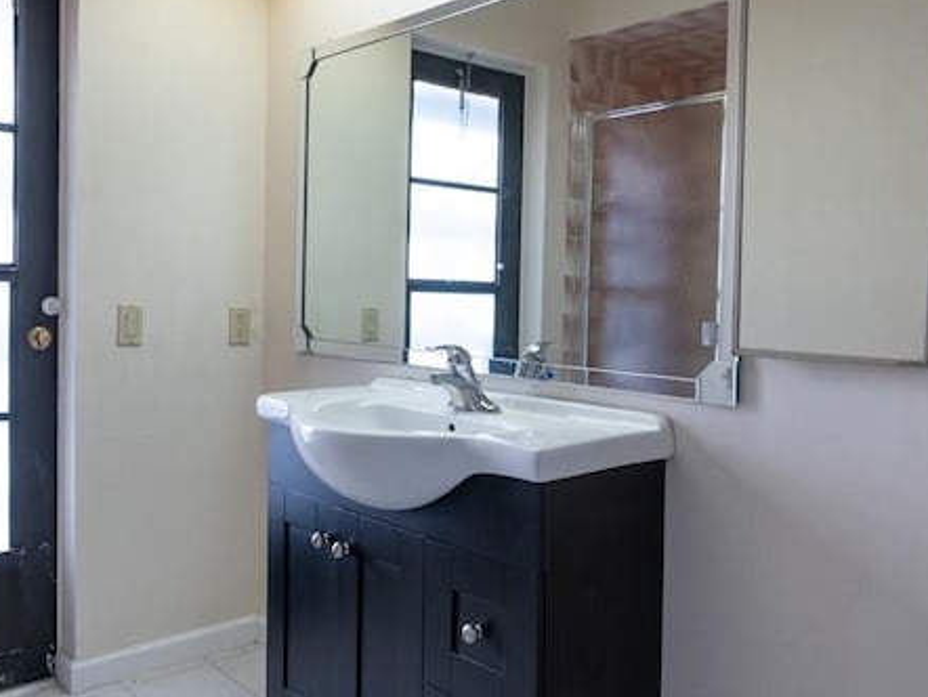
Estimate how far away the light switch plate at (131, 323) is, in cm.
238.7
